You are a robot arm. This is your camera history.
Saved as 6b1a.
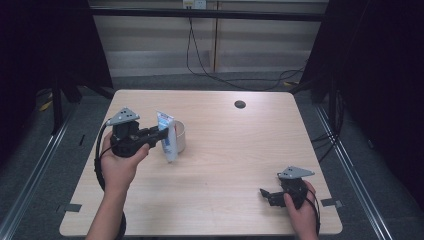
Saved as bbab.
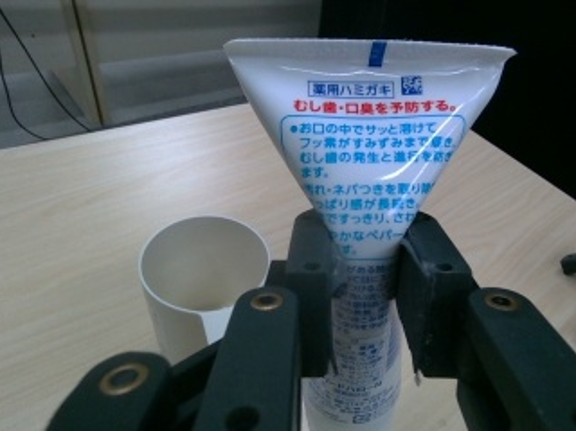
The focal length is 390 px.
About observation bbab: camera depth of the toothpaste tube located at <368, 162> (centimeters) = 9
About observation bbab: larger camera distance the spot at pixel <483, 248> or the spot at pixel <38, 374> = spot at pixel <483, 248>
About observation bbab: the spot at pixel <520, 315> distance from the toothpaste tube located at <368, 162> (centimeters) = 4
